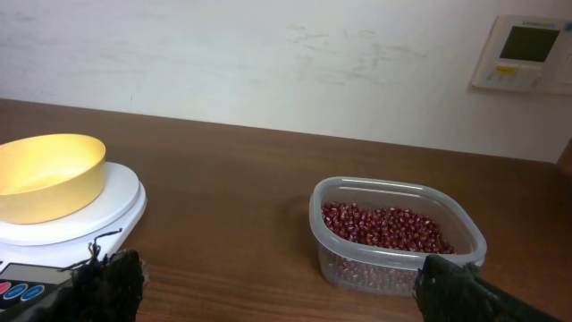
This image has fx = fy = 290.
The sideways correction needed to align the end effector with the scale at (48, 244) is 0.224m to the left.
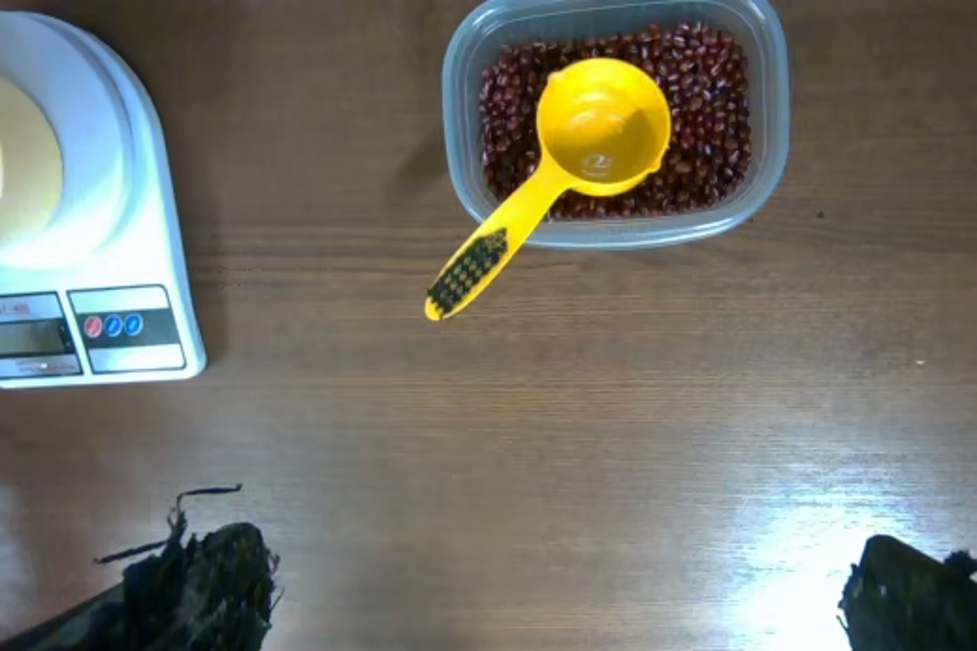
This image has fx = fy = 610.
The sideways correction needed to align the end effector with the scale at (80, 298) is 0.309m to the left.
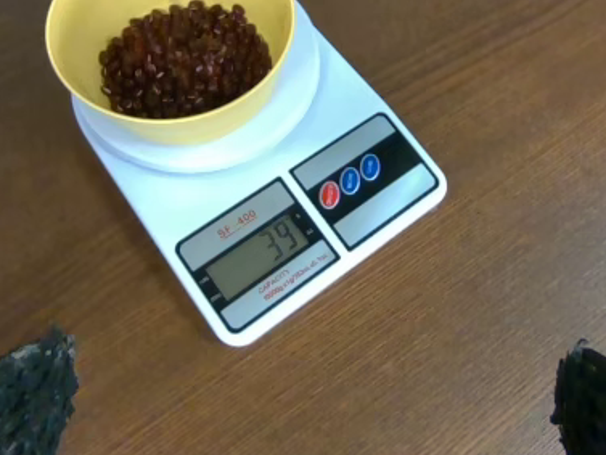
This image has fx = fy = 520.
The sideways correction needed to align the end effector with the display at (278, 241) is 0.023m to the left.
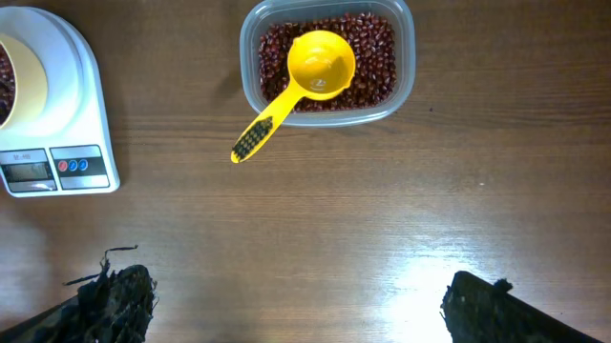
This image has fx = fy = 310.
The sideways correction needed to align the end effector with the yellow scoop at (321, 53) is 0.016m to the right.
